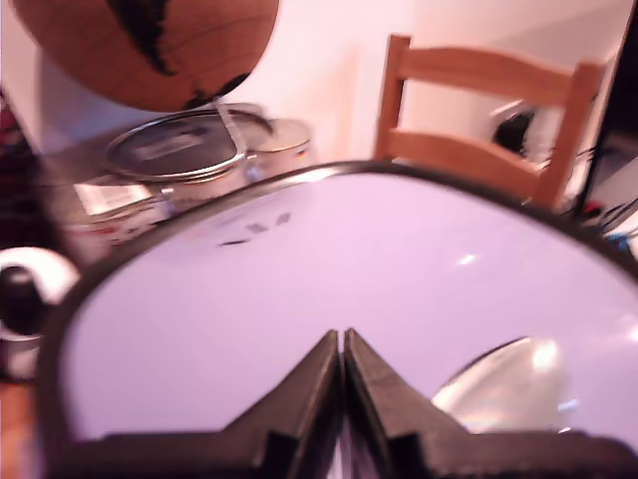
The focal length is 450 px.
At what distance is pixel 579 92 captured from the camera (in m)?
0.56

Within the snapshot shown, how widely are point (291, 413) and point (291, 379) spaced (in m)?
0.01

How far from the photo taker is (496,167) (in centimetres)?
68.2

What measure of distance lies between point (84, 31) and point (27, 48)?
8.40 inches

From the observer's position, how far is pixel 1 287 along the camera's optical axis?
386 mm

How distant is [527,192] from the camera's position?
2.134ft

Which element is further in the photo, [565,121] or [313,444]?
[565,121]

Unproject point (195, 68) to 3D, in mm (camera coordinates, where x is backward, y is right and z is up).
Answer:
(-426, -119, 159)

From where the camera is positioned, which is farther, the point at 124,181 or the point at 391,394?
the point at 124,181

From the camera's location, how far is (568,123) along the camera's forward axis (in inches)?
22.64

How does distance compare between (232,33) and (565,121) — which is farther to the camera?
(565,121)

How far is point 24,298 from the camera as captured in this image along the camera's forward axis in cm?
39.0

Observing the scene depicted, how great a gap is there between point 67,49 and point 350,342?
0.42m

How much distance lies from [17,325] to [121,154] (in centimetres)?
27.7

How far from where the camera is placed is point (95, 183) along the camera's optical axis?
538mm

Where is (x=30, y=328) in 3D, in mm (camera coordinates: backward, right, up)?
(-391, -252, -79)

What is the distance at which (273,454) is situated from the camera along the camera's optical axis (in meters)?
0.06
